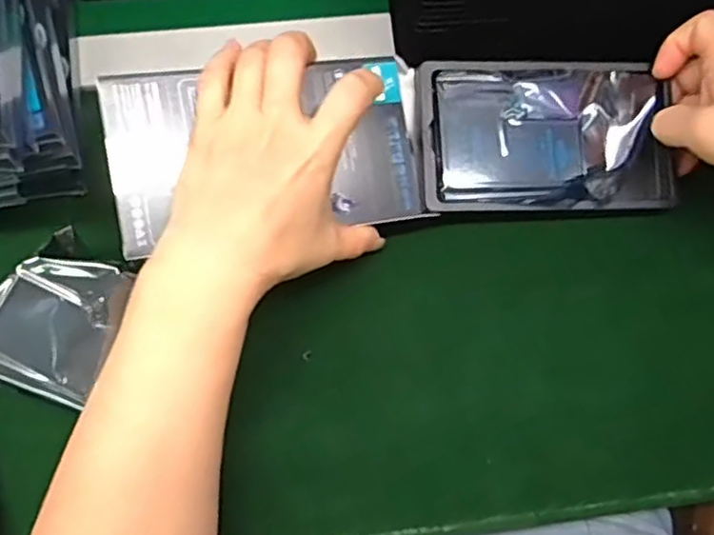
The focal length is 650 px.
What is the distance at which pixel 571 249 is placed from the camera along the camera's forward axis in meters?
0.401

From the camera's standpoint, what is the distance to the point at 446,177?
15.39 inches

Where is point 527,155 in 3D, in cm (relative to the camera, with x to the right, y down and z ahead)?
(10.5, -6.9, 39.7)

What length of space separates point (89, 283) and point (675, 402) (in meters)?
0.340

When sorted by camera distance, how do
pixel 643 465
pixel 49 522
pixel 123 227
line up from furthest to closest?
pixel 643 465 → pixel 123 227 → pixel 49 522

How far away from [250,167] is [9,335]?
16.3 centimetres

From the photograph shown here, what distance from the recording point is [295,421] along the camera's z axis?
0.365 meters

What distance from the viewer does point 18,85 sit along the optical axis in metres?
0.334

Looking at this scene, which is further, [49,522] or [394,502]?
[394,502]

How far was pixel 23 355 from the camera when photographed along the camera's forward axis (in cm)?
34.6

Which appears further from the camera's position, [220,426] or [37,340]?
[37,340]

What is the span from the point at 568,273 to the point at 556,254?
14 mm

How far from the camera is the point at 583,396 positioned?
14.95 inches

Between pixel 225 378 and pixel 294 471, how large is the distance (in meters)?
0.088

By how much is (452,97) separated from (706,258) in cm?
18.3

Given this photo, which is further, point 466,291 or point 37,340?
point 466,291

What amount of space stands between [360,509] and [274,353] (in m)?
0.098

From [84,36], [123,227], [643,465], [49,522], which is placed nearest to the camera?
[49,522]

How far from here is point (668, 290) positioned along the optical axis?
15.58 inches

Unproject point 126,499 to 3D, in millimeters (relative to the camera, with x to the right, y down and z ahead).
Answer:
(-99, 100, 279)

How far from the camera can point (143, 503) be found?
0.279 metres

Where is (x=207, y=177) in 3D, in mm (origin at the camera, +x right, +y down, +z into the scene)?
(-72, -43, 309)

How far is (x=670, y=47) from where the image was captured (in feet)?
1.293
